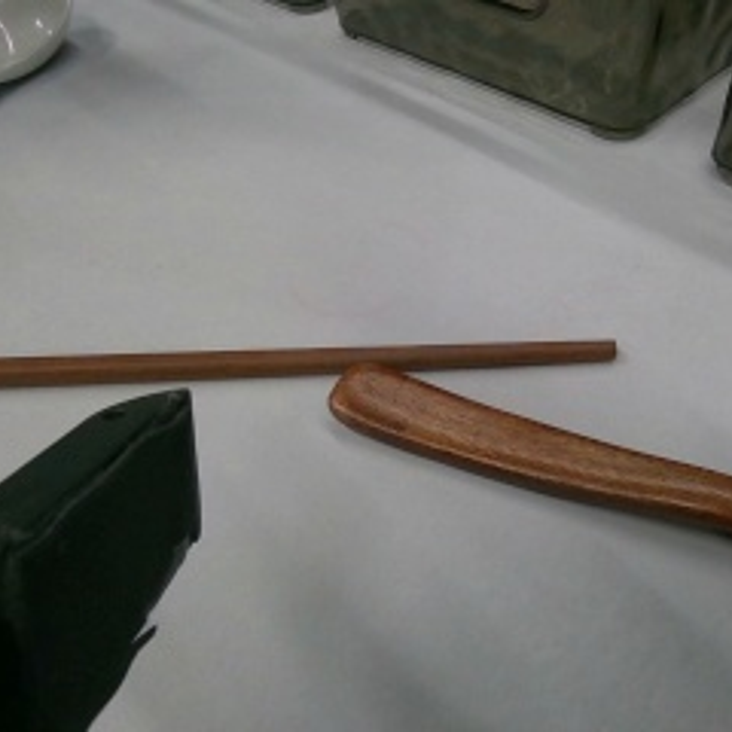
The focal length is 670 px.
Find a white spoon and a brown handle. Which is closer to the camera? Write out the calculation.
White spoon: pixel (25, 44), depth ≈ 28.3 cm
Brown handle: pixel (398, 410), depth ≈ 14.5 cm
Comparison: 14.5 < 28.3
Answer: brown handle
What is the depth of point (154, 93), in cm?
26.7
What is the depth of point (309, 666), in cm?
11.8
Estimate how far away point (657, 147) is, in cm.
20.8
